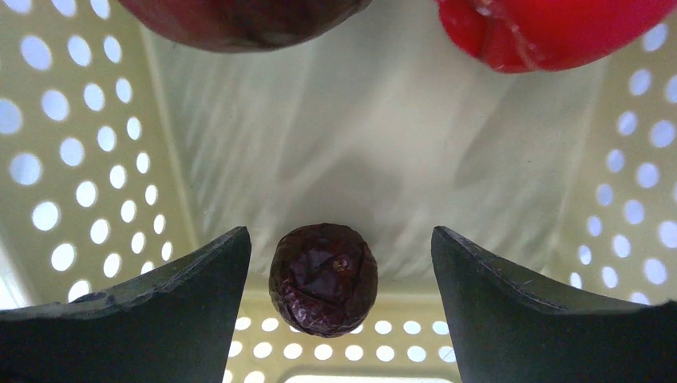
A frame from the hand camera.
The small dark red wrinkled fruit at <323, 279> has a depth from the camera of 14.4 cm.
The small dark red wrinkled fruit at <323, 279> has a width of 4.8 cm.
